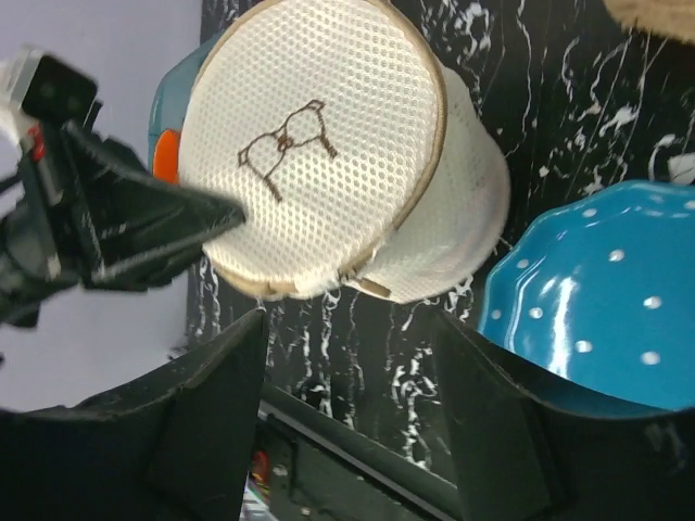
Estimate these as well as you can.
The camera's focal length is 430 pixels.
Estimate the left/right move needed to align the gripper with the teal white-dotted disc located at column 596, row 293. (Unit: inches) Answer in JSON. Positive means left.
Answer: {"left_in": -6.1}
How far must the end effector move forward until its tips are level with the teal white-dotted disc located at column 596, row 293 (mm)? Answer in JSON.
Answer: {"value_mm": 75}
